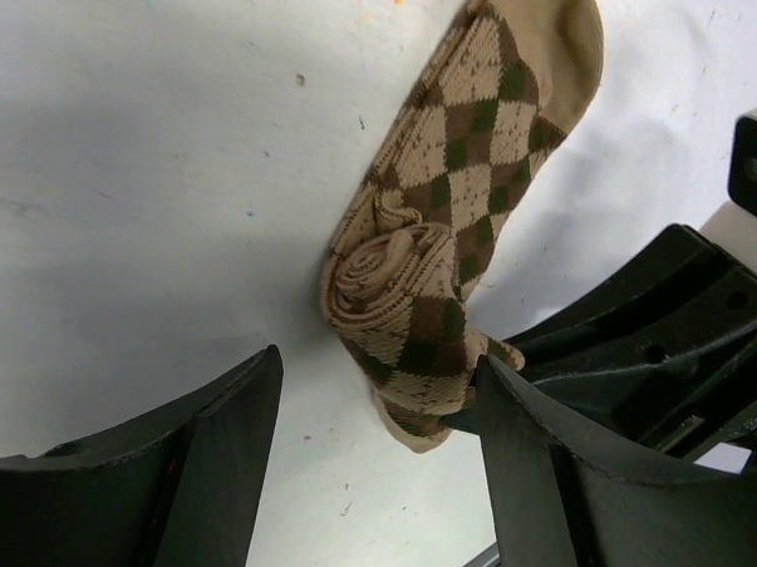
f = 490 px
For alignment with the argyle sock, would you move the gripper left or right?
Right.
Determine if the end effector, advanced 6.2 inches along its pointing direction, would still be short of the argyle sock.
No.
